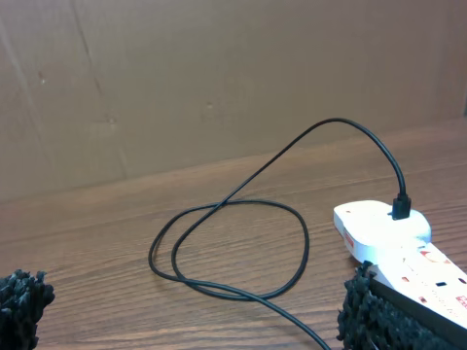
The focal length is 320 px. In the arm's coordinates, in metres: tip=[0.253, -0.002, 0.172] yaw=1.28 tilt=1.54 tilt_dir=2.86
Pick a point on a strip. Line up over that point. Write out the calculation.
Strip: pixel (413, 257)
Spot straight below the gripper: below the image
Error right in the image: about 0.168 m
Error up in the image: about 0.154 m
Image right, in the arm's axes = (cos(yaw), sin(yaw)) = (cos(1.28), sin(1.28)) = (0.287, 0.958)
Image up, in the arm's axes = (-sin(yaw), cos(yaw)) = (-0.958, 0.287)
Move = error right * image right + error up * image up = 0.168 * (0.287, 0.958) + 0.154 * (-0.958, 0.287) = (-0.099, 0.205) m
New position = tip + move = (0.253, -0.002) + (-0.099, 0.205) = (0.154, 0.203) m
Distance to move = sqrt((-0.099)^2 + 0.205^2) = 0.228 m
Lined up before the move (within 0.02 m)? 0.228 >= 0.02, so no
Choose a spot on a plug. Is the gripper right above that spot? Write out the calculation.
Plug: pixel (402, 206)
Spot straight below the gripper: below the image
Error right in the image: about 0.167 m
Error up in the image: about 0.176 m
Image right, in the arm's axes = (cos(yaw), sin(yaw)) = (cos(1.28), sin(1.28)) = (0.287, 0.958)
Image up, in the arm's axes = (-sin(yaw), cos(yaw)) = (-0.958, 0.287)
Move = error right * image right + error up * image up = 0.167 * (0.287, 0.958) + 0.176 * (-0.958, 0.287) = (-0.121, 0.210) m
New position = tip + move = (0.253, -0.002) + (-0.121, 0.210) = (0.132, 0.208) m
Distance to move = sqrt((-0.121)^2 + 0.210^2) = 0.242 m
Lined up (within 0.02 m)? 0.242 >= 0.02, so no
